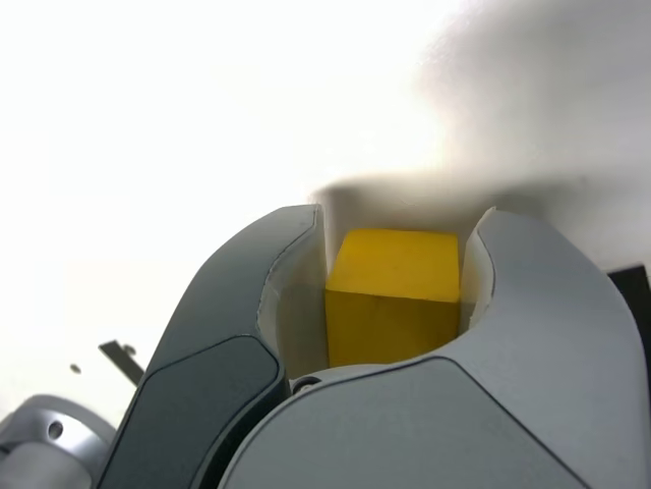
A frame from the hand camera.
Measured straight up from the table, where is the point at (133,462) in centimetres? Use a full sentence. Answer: Measured up from the table, the point at (133,462) is at 11.6 cm.
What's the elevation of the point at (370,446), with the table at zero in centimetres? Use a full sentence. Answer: Measured up from the table, the point at (370,446) is at 11.0 cm.
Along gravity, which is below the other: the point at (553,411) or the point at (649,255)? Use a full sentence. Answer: The one that's lower is the point at (649,255).
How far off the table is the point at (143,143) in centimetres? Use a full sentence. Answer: Relative to the table, the height of the point at (143,143) is 0.0 cm.
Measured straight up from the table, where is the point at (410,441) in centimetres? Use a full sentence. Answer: The point at (410,441) is 10.8 cm above the table.
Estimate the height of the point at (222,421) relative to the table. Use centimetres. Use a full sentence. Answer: Measured up from the table, the point at (222,421) is at 10.8 cm.
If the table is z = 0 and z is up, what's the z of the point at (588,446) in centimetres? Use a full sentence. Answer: Relative to the table, the height of the point at (588,446) is 10.4 cm.
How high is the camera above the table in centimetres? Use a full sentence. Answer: The camera is 14.1 cm above the table.
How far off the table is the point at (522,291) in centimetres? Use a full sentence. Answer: The point at (522,291) is 7.4 cm above the table.
